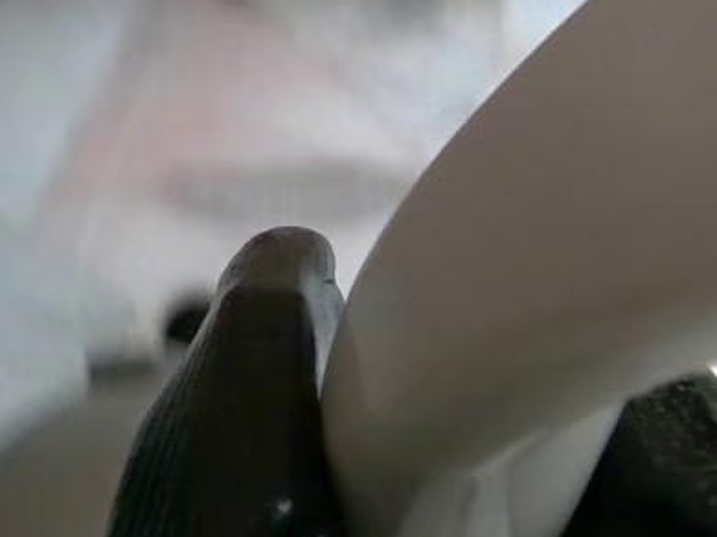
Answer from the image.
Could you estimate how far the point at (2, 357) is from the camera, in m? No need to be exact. 0.64
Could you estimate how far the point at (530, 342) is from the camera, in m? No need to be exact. 0.07
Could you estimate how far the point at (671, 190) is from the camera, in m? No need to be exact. 0.06
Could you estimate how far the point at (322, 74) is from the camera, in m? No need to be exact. 0.66
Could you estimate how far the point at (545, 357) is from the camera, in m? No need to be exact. 0.07
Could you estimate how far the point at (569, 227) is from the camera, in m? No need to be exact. 0.07
